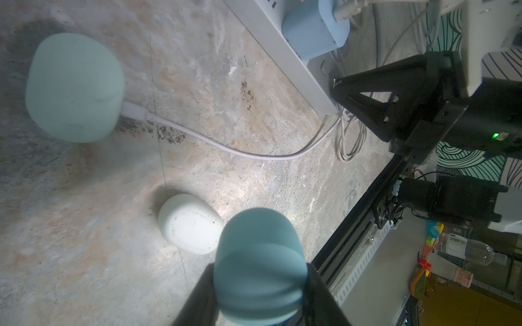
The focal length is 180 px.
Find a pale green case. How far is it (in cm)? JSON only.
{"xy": [73, 87], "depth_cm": 11.0}
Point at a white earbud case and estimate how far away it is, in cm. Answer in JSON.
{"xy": [190, 222], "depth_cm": 15.6}
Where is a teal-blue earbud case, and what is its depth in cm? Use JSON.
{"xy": [259, 254], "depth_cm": 7.3}
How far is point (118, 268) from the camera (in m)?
0.16
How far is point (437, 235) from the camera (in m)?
0.63
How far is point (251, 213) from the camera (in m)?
0.09
